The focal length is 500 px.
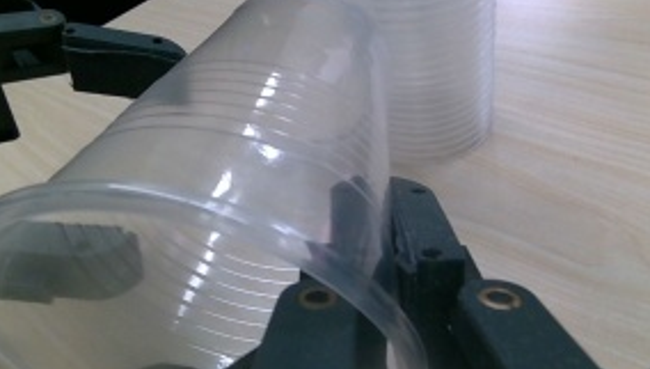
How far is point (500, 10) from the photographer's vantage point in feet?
1.16

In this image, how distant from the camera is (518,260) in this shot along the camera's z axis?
0.660 feet

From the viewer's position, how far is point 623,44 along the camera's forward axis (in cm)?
29.3

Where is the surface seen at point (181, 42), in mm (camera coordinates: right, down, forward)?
(-123, -122, 430)

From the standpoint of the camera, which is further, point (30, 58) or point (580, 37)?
point (580, 37)

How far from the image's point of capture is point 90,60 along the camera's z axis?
16.4 cm

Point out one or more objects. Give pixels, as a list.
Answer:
- single clear plastic cup (227, 177)

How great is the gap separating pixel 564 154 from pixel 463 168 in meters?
0.05

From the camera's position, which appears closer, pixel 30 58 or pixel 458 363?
pixel 458 363

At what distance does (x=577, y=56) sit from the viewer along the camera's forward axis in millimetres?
294

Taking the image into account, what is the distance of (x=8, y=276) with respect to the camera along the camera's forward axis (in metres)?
0.09

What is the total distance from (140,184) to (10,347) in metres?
0.05

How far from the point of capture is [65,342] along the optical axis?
0.11 m

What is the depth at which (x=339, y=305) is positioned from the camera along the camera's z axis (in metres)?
0.07

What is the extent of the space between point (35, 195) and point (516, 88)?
0.26 meters

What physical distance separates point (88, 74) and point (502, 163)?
0.18 meters

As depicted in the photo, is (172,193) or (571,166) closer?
(172,193)

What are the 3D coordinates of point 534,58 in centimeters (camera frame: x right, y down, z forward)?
(12.9, -7.7, 30.3)
